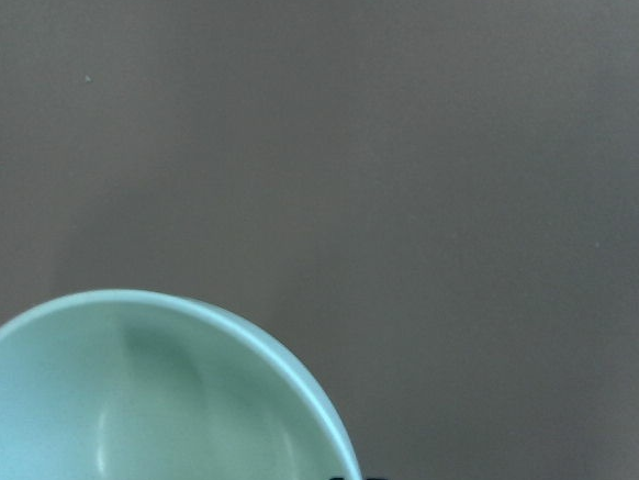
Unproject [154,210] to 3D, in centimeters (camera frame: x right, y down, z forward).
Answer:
(-7.7, -1.4, 23.7)

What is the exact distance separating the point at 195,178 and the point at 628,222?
177mm

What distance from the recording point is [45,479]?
0.614 feet

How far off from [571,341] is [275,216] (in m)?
0.127

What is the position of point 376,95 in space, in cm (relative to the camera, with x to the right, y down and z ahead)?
(2.4, -6.1, 21.3)

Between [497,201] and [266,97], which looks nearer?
[497,201]

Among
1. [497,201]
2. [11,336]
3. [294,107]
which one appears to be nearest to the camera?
[11,336]

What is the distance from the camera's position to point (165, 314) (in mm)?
189

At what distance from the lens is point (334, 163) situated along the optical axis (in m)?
0.216

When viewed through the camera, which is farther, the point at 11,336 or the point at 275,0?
the point at 275,0

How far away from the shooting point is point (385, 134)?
0.211 metres

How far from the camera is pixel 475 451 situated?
0.196 meters

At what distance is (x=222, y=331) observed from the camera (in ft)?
0.627

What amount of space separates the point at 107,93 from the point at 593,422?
25.4 centimetres

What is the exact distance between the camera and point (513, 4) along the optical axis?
20.0 cm

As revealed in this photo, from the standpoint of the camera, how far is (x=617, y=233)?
18.7 centimetres

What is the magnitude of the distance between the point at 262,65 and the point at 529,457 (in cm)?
19.4

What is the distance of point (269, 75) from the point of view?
0.740 ft

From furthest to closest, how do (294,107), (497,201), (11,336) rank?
(294,107) > (497,201) > (11,336)

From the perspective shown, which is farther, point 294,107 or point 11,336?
point 294,107

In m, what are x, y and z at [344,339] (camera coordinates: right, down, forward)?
(0.010, 0.041, 0.211)

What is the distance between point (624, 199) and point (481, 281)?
2.33 inches

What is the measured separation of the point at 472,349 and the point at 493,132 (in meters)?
0.086
